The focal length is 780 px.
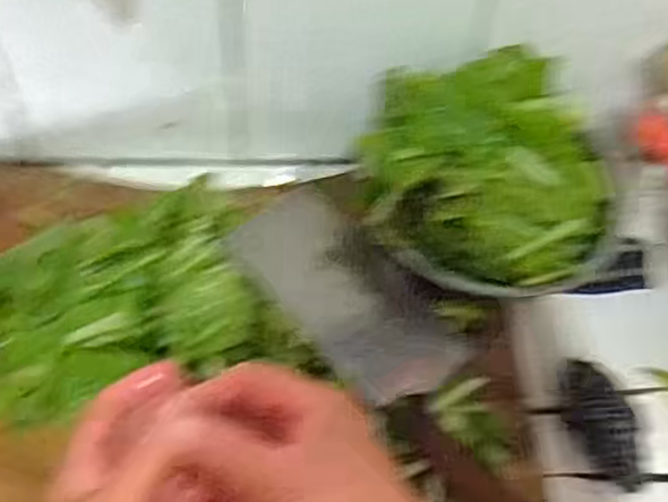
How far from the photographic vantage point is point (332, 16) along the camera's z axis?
0.621 meters

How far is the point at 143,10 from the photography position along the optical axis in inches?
23.94

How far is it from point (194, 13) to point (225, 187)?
17.1 cm

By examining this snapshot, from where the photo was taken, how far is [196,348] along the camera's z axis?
21.57 inches

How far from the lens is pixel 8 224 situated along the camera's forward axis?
66.7cm

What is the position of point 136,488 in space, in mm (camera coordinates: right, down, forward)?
(-84, 101, 332)

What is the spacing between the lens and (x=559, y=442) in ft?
1.981

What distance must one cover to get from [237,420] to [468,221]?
29.0cm

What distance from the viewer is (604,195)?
24.17 inches

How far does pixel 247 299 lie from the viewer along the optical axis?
1.871ft

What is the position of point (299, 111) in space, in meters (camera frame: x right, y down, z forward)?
(-0.032, -0.127, 0.713)

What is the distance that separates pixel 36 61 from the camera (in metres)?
0.643

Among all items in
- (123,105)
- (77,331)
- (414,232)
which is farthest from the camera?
(123,105)

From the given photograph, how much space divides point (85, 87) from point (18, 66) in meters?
0.056

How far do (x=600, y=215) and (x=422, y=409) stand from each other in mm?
209

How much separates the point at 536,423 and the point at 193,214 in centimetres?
32.0

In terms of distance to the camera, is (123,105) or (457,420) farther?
(123,105)

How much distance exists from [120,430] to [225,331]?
0.595ft

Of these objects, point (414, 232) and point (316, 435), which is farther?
point (414, 232)

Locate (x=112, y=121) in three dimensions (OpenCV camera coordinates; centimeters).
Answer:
(-20.0, -11.6, 69.9)

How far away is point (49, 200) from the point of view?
70.5 cm

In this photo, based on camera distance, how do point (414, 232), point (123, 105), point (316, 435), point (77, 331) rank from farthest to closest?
1. point (123, 105)
2. point (414, 232)
3. point (77, 331)
4. point (316, 435)

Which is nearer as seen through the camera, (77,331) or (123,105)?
(77,331)
